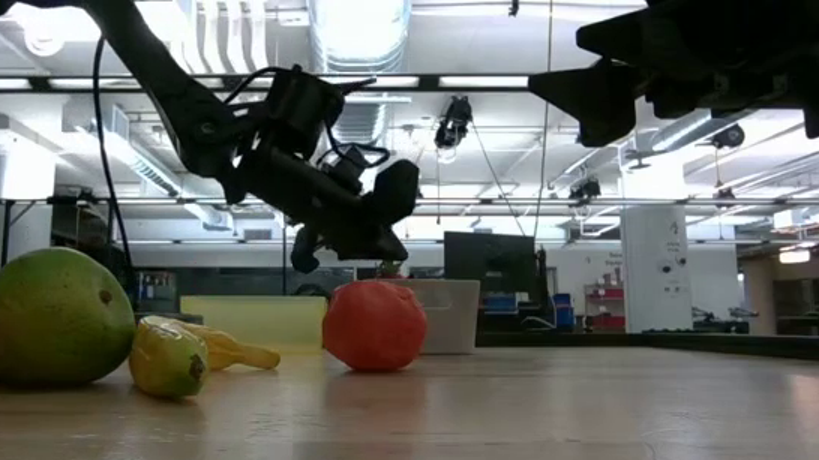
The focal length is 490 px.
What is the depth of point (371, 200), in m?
0.474
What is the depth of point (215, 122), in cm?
44.0
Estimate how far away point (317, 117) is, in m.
0.482
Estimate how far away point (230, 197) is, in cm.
46.6
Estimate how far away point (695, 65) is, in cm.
28.1
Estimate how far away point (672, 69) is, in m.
0.291
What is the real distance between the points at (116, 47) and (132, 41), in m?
0.017
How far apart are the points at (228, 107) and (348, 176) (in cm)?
13.8
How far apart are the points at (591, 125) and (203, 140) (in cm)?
32.1
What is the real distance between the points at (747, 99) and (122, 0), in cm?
50.6
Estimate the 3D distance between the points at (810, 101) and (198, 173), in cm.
48.8
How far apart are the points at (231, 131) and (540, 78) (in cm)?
26.0
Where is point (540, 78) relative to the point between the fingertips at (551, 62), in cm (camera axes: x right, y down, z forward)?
0.6, -0.1, 3.1
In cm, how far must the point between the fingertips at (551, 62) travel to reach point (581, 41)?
3.5
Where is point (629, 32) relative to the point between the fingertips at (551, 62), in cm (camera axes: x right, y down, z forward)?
2.9, -0.1, -4.0
